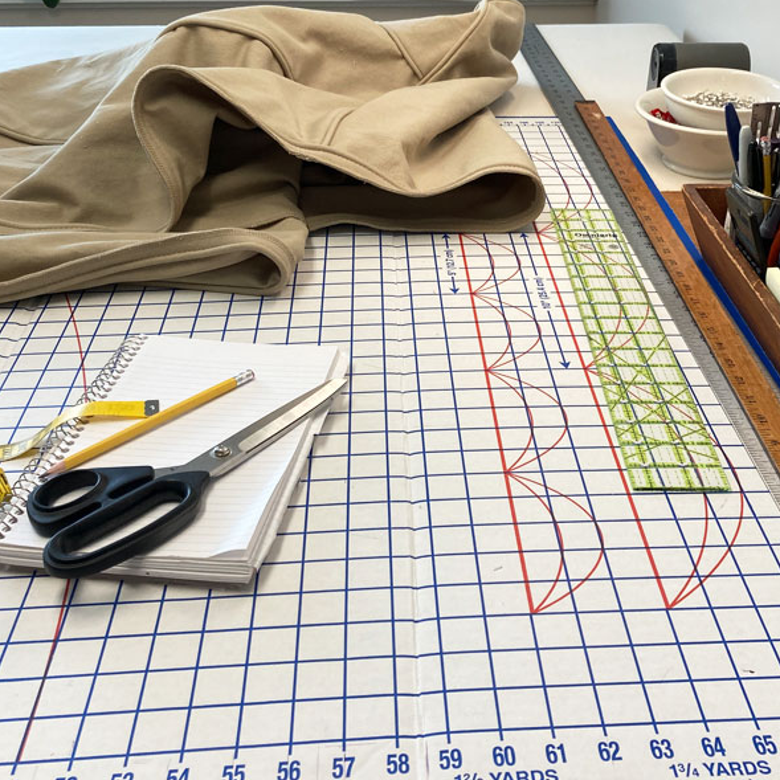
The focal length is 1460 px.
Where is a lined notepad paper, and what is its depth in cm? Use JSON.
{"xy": [188, 436], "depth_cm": 96.2}
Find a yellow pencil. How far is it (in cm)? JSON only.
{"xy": [150, 423], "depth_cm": 97.0}
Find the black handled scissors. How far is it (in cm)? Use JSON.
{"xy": [145, 493], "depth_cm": 88.7}
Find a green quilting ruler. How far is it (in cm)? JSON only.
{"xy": [636, 362], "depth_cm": 107.3}
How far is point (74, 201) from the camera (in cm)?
125.2
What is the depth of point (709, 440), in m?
0.983
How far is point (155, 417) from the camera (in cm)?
97.4
